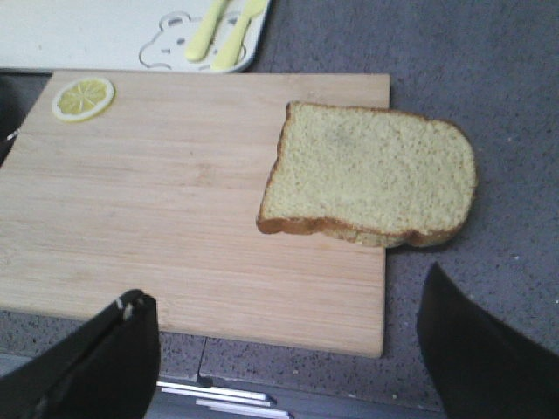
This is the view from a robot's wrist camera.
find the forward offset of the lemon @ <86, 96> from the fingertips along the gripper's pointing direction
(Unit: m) 0.310 metres
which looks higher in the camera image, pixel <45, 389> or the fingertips the fingertips
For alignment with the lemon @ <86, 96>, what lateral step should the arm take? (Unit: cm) left: 18.2 centimetres
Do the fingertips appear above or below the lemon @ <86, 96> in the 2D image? below
